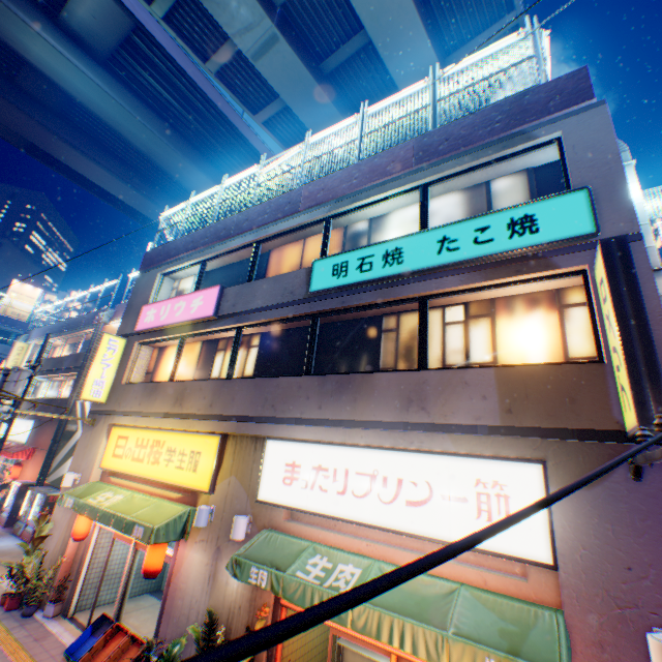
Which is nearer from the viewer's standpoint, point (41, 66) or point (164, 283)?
point (164, 283)

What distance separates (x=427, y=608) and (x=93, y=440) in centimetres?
1202

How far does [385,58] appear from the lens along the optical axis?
15.8 metres

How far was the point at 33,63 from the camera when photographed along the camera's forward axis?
1897 cm

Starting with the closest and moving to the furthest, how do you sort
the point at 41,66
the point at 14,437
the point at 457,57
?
the point at 457,57 < the point at 41,66 < the point at 14,437

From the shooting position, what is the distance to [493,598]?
4.50m

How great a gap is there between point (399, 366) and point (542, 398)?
8.96ft

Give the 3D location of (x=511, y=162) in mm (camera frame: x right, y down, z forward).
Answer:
(3892, -3624, 7137)

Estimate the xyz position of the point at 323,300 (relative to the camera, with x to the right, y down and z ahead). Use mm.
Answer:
(-191, -751, 8148)

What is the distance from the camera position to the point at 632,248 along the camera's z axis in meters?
5.07

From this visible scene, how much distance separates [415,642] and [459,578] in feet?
3.97

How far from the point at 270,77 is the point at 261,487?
1937 centimetres

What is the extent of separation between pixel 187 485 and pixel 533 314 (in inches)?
351

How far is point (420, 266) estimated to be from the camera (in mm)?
6906

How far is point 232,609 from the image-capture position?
6820mm

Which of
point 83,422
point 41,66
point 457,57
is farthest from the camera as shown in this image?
point 41,66

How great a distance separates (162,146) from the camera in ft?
76.8

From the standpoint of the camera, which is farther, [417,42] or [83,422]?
[83,422]

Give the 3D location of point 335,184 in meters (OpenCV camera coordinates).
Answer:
(0.13, -4.18, 9.45)

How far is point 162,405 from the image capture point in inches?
400

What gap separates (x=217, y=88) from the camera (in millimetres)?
21953

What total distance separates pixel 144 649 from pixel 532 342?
413 inches
